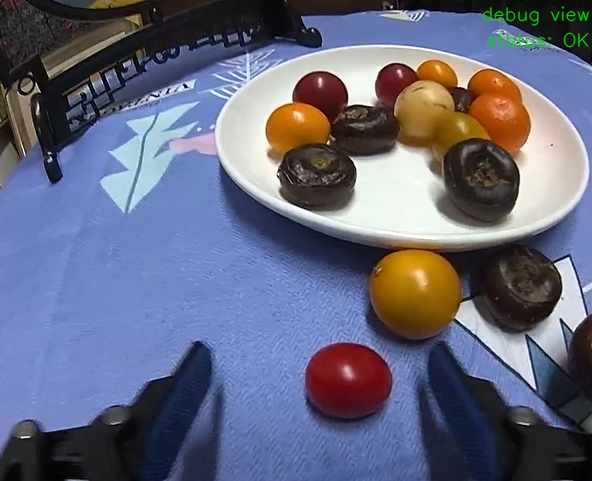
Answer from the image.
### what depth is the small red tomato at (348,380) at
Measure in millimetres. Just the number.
107

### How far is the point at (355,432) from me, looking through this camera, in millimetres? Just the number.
114

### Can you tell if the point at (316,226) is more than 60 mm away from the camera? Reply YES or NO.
YES

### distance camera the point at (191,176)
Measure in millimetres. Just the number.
240

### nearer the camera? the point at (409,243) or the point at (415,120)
point at (409,243)

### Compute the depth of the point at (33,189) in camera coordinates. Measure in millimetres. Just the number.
298

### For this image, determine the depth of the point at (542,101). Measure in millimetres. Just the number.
204

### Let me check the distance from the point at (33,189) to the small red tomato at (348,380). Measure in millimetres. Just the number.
382

